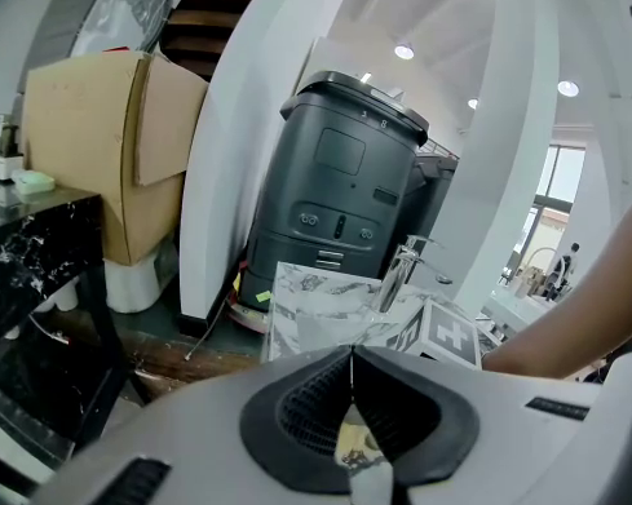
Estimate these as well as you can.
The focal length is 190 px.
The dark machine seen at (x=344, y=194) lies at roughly 65.4 cm from the camera.
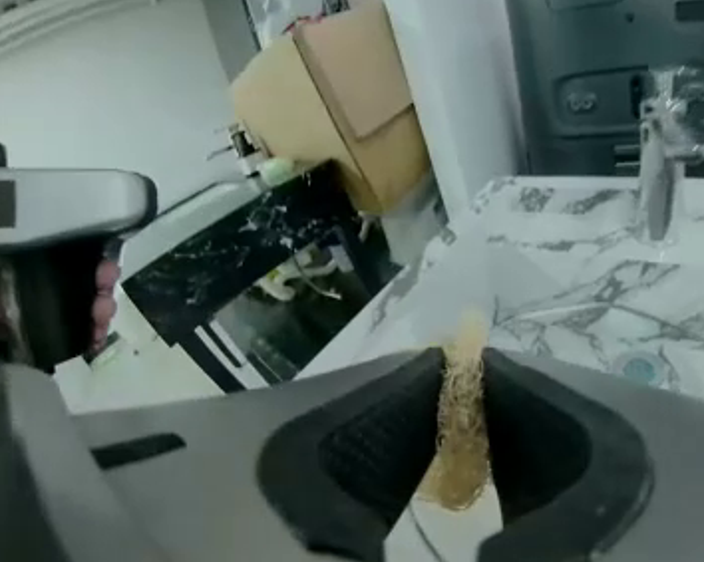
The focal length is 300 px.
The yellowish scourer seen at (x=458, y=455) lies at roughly 11.1 cm from the camera.
